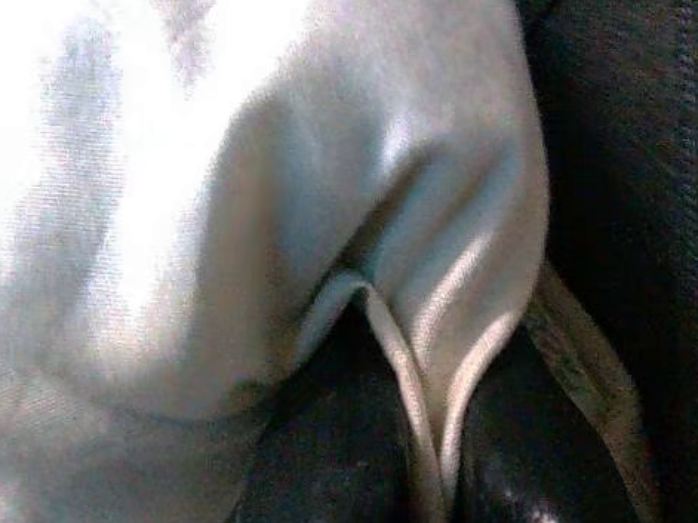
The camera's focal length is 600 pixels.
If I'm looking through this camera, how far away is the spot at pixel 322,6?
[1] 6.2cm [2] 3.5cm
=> [1]
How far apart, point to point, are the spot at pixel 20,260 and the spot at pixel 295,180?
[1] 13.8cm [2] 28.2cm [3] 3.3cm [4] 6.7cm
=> [3]
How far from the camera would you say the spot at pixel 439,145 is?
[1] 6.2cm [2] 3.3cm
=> [1]
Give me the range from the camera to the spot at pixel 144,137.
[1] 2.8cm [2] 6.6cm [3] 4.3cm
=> [2]
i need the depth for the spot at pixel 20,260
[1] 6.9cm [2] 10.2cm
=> [1]
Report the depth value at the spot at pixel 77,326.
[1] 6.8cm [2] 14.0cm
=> [1]
